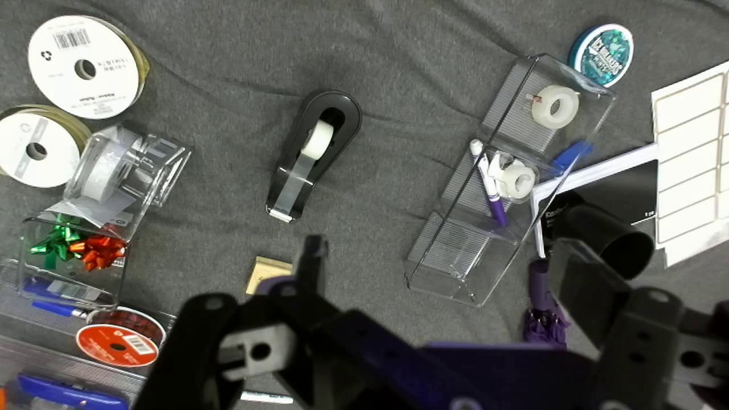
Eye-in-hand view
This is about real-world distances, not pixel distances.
### Estimate the distance that separates point (658, 90) and point (138, 65).
About 663 mm

### Need to know if point (138, 65) is further from the camera than point (383, 201). Answer yes or no.
No

### What's the range from the camera to point (658, 90)?
About 583 mm

### How far does the camera sit from point (119, 271)?
About 509 mm

### Taking depth into account, what's the distance between point (119, 271) and point (506, 373)?
About 536 mm

### Say the depth of point (506, 373).
About 88 mm

### Range to point (697, 234)?
About 716 mm

